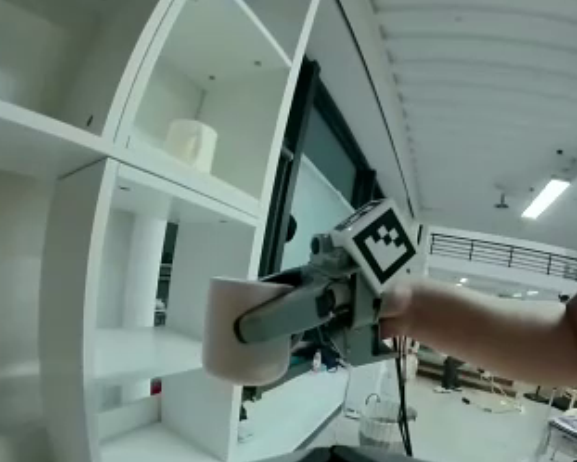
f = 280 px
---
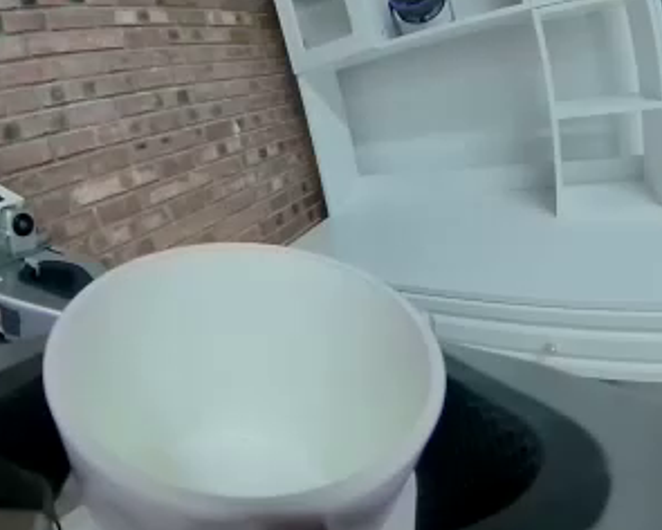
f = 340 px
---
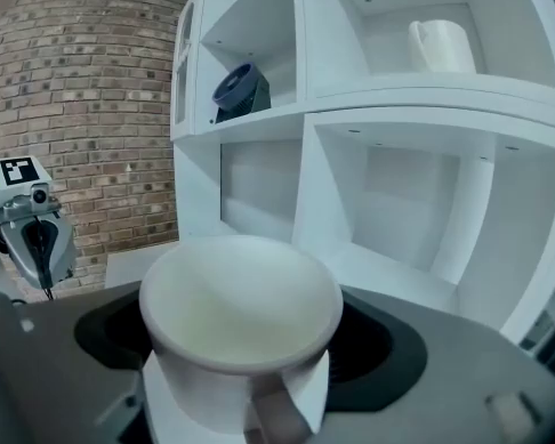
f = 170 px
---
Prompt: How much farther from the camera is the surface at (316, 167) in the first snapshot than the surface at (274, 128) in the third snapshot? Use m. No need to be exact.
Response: 2.0 meters

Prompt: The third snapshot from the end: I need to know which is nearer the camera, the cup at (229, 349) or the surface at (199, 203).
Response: The cup at (229, 349)

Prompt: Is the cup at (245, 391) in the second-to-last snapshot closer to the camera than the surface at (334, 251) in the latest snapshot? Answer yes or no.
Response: Yes

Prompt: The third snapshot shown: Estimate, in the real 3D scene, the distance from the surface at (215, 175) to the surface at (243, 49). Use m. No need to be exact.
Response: Approximately 0.6 meters

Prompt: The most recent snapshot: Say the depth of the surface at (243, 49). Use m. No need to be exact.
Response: Approximately 0.4 meters

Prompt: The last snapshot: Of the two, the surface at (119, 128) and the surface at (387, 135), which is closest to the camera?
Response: The surface at (387, 135)

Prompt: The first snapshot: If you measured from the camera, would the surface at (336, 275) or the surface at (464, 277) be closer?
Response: The surface at (336, 275)

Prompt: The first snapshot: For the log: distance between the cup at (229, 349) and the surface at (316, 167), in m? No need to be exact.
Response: Approximately 2.2 meters

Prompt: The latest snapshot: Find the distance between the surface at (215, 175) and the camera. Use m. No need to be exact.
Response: Approximately 0.8 meters

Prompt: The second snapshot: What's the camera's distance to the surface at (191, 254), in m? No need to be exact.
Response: Approximately 0.1 meters

